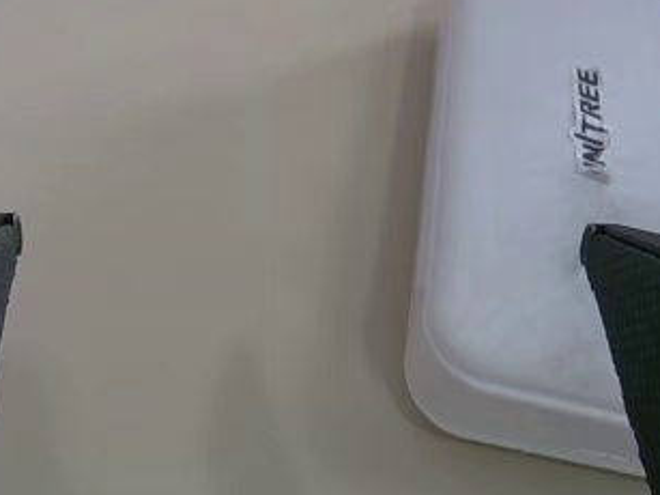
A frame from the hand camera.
the point at (308,285) depth value ... 7.8 inches.
the point at (585,250) camera range ... 4.4 inches.
distance camera to the point at (424,371) ... 6.5 inches.
